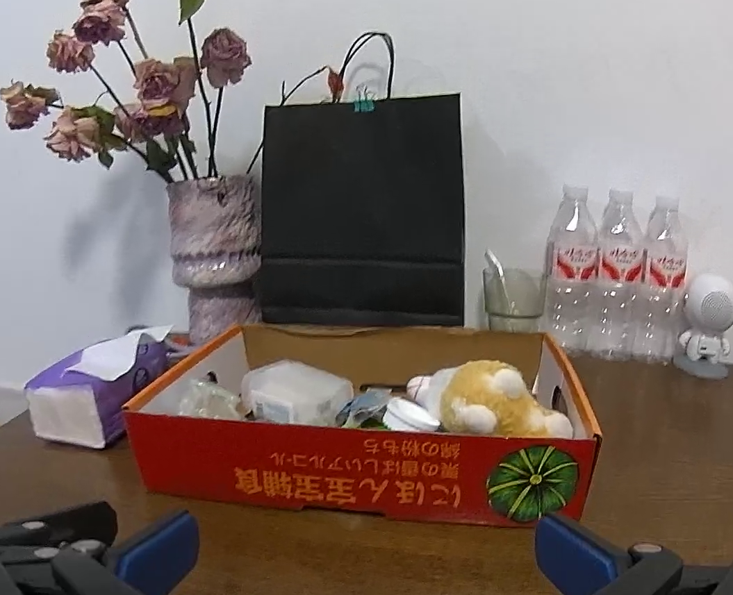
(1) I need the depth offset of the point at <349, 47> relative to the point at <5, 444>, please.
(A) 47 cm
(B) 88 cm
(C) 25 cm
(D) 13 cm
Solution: C
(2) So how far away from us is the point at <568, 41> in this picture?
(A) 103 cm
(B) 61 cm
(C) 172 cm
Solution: B
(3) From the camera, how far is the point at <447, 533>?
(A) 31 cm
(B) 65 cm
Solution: A
